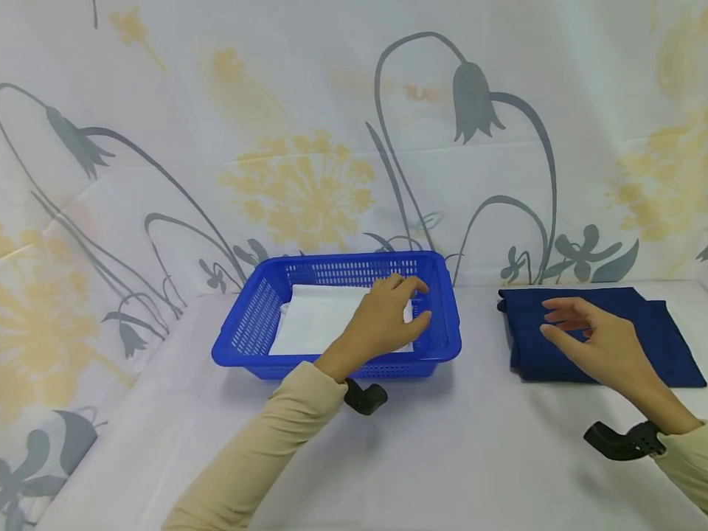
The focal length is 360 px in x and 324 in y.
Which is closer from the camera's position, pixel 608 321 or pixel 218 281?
pixel 608 321

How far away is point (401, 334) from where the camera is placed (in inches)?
15.72

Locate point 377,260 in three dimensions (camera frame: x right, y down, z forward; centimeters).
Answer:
(4.5, -1.0, 69.2)

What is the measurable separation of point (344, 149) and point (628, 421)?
0.58 metres

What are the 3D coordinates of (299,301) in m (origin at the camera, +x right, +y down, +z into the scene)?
(-0.103, 0.077, 0.688)

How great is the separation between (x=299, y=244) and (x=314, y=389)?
1.279 ft

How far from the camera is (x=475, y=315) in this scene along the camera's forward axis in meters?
0.64

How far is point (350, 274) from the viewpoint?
0.70 metres

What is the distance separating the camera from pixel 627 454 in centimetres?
33.1

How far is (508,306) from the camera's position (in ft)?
1.98

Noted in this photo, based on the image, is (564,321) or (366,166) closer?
(564,321)

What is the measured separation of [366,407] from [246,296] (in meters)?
0.33

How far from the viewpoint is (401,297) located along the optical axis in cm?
42.0

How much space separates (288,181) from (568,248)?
1.690 ft

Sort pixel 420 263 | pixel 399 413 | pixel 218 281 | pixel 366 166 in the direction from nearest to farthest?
pixel 399 413
pixel 366 166
pixel 420 263
pixel 218 281

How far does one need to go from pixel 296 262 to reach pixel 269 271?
0.06 meters

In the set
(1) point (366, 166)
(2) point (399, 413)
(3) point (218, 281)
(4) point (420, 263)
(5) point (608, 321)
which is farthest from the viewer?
(3) point (218, 281)

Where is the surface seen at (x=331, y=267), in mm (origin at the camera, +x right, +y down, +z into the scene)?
(-45, 4, 708)

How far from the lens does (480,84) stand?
461 mm

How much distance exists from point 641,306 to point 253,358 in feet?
2.10

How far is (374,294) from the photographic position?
17.40 inches

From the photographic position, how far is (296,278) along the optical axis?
722 millimetres

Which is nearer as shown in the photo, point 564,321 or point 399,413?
point 564,321
